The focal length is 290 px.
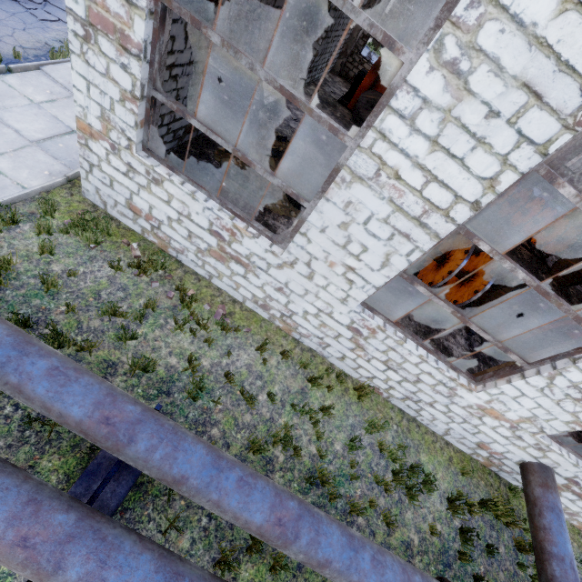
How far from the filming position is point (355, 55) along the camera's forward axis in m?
17.3

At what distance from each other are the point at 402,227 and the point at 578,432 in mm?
10449

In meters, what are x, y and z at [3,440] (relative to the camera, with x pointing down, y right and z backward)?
(1.86, -3.59, -3.62)

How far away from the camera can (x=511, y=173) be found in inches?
123

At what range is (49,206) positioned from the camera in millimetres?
5488

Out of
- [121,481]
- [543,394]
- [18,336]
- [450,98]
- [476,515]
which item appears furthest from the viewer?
[476,515]

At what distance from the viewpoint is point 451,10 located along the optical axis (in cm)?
262

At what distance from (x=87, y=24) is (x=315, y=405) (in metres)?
6.81

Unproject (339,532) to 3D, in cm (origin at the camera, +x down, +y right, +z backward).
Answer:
(304, 61, -366)

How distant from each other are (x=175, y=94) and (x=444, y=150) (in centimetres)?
563

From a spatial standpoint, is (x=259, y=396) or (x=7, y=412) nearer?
(x=7, y=412)

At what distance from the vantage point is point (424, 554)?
5.27m

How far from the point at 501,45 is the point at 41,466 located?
671 cm

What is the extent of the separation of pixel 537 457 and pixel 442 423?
75.2 inches

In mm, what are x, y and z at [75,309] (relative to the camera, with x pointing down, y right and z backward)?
(297, -3438, -4633)

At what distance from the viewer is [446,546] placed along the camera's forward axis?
18.2 feet

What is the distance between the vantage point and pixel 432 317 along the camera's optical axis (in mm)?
8445

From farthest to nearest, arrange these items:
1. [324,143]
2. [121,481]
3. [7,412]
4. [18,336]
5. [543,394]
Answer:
[324,143] → [543,394] → [7,412] → [121,481] → [18,336]

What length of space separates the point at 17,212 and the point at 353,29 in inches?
744

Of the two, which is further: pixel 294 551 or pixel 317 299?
pixel 317 299

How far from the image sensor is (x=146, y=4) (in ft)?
10.9

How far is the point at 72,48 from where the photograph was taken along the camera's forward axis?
3.99 m
